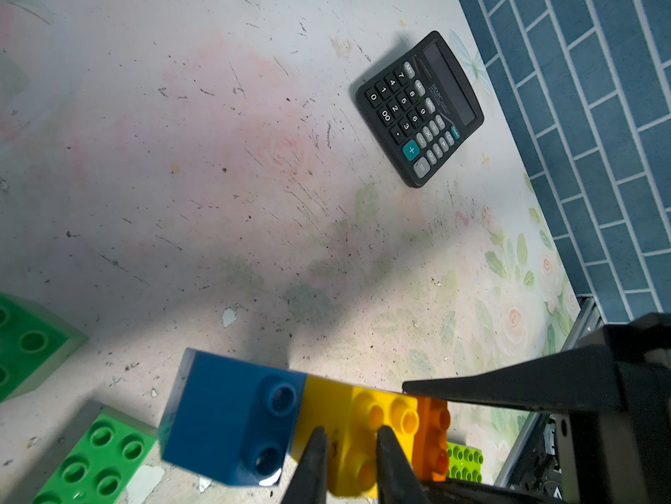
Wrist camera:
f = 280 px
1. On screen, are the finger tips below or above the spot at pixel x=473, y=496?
In the photo, the finger tips are above the spot at pixel x=473, y=496.
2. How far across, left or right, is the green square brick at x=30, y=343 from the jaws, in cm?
14.0 cm left, more or less.
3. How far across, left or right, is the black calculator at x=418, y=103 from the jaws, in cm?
7.7 cm right, more or less.
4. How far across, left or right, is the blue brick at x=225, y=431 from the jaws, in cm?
4.0 cm left, more or less.
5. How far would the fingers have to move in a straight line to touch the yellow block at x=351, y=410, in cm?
roughly 1.2 cm
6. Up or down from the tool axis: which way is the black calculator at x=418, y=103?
Go up.
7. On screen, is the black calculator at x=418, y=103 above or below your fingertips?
The black calculator at x=418, y=103 appears above the fingertips in the image.
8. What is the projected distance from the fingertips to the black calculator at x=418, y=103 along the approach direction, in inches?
Something like 12.1 in.
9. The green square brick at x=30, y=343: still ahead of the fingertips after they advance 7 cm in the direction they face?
no
